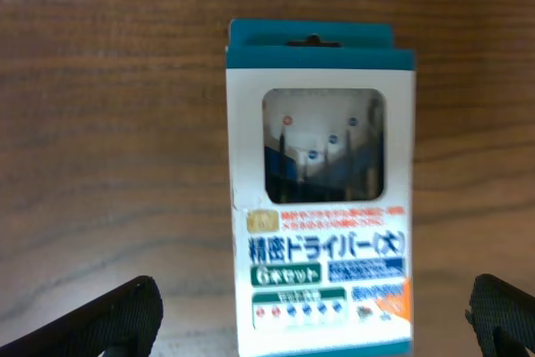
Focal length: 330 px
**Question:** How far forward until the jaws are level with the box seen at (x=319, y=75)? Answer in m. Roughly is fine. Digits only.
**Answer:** 0.06

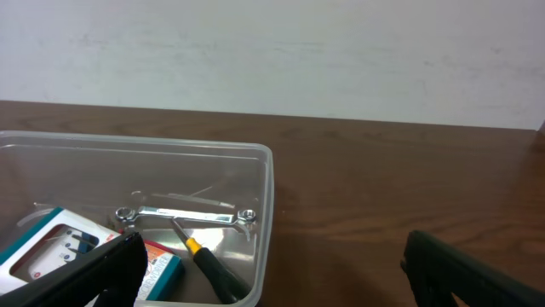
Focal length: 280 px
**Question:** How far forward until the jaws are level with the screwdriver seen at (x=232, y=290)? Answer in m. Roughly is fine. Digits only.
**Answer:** 0.10

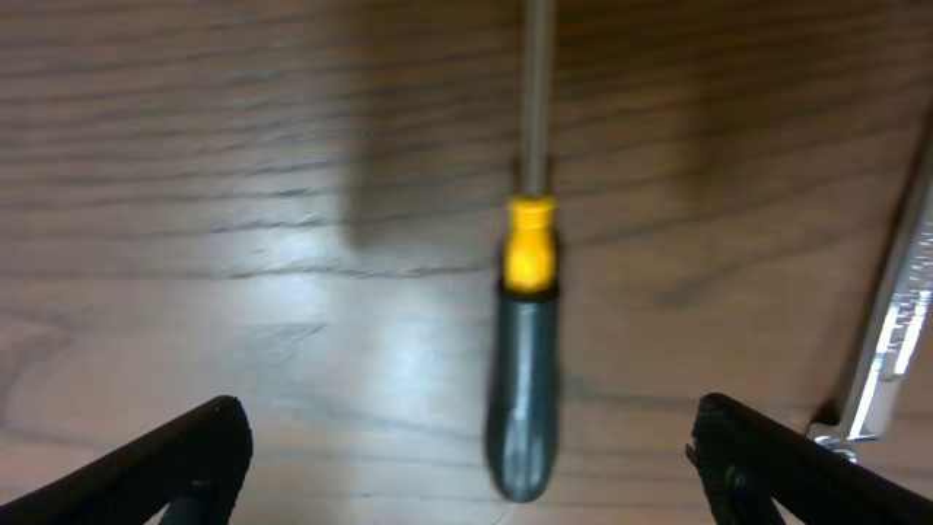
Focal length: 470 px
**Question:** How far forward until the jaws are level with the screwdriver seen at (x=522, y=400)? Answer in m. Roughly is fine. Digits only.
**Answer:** 0.03

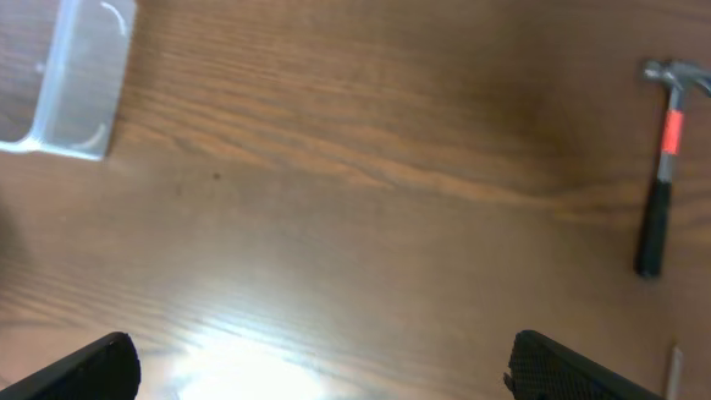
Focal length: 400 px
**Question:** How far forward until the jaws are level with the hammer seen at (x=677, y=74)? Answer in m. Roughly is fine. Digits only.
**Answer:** 0.29

